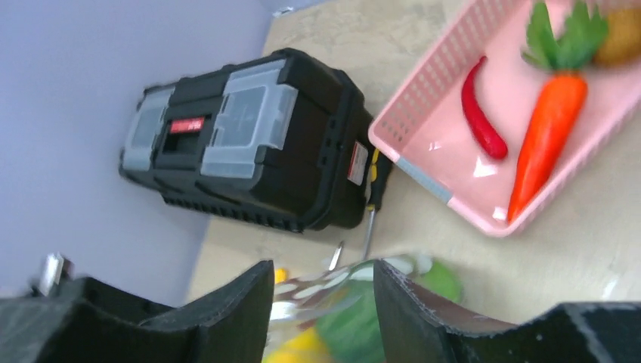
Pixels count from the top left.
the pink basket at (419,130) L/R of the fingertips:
Right.
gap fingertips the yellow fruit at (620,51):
39.4 cm.
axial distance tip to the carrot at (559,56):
27.9 cm.
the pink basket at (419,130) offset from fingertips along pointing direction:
32.1 cm.
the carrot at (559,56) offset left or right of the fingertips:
Right by 26.8 cm.
